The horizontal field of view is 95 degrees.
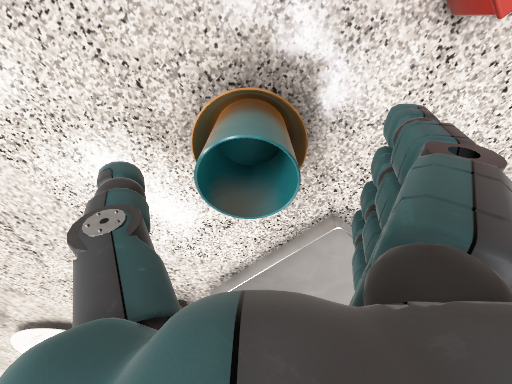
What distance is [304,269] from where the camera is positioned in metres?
0.426

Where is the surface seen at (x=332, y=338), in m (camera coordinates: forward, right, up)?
(0.029, 0.009, -0.018)

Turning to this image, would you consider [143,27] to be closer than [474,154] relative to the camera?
No

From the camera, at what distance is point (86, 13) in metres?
0.213

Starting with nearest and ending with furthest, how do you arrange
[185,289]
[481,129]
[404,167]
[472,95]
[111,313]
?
[111,313] → [404,167] → [472,95] → [481,129] → [185,289]

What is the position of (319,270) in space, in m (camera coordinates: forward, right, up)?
(0.428, 0.116, -0.143)

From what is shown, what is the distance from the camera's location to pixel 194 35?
8.76 inches

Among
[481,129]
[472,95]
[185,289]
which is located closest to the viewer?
[472,95]

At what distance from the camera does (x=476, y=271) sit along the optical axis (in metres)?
0.044

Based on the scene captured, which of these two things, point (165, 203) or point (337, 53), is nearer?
point (337, 53)

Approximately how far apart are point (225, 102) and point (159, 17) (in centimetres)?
9.2

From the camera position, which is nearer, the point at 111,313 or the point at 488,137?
the point at 111,313

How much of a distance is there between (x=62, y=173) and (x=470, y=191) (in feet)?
1.319

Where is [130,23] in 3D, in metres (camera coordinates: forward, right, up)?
(0.217, -0.116, 0.156)

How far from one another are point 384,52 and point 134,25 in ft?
0.789

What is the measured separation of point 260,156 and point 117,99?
169mm

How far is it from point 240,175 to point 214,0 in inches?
6.45

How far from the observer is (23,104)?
0.260 metres

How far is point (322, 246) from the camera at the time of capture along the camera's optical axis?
39.0cm

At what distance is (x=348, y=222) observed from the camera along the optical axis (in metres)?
0.364

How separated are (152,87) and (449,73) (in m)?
0.310

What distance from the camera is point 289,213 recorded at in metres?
0.353

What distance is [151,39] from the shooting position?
0.736 feet
